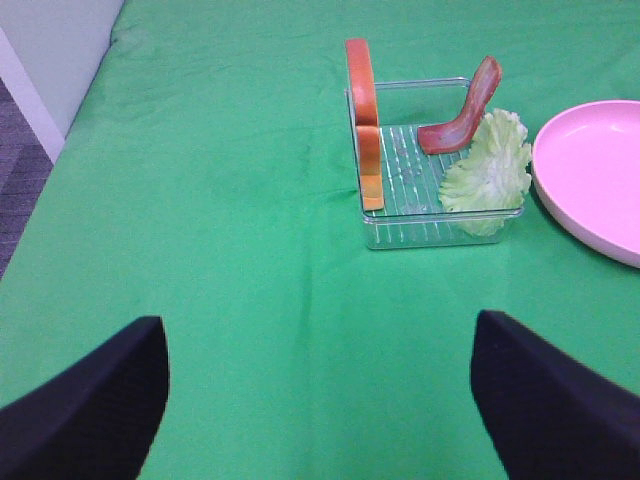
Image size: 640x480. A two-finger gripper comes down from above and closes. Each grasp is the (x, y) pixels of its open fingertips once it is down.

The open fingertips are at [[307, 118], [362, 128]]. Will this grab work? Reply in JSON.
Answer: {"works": false, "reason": "finger_hits_object"}

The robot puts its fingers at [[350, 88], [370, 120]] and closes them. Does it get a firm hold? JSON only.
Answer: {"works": false, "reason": "too_narrow"}

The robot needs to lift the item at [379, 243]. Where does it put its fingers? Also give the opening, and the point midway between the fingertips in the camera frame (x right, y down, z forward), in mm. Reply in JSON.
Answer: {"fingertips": [[333, 100], [387, 107]], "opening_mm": 48, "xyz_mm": [36, -99, 428]}

